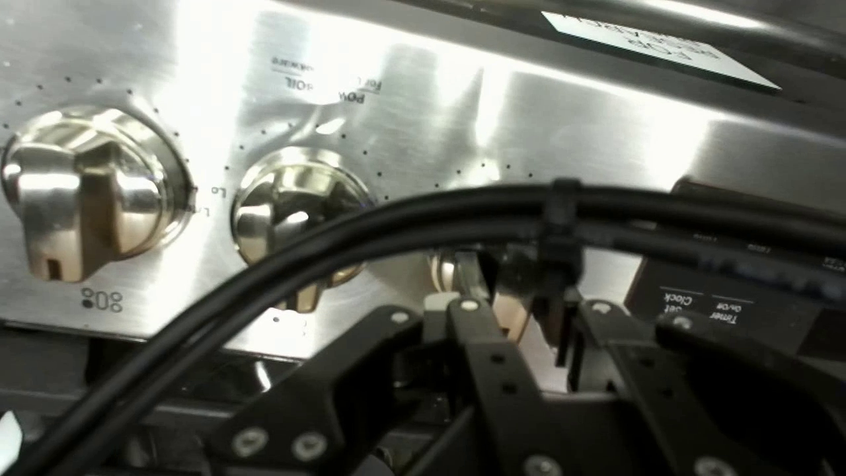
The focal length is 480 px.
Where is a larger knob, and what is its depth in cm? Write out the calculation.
Pixel: (98, 191)
Opposite edges: (62, 107), (124, 259)
Apparent span = √((124 - 62)² + (259 - 107)²) = 164 px
True span ≈ 5.0 cm
Distance from the camera = focal length · true span / apparent span = 480 · 5.0 / 164 = 14.6 cm
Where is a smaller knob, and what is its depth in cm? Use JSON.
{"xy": [298, 205], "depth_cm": 15.0}
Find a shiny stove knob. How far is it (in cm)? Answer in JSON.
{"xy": [509, 313], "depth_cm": 16.7}
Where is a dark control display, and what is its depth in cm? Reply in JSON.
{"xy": [694, 297], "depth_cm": 20.9}
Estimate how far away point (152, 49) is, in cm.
15.4
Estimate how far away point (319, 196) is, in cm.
15.1
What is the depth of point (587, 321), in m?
0.131
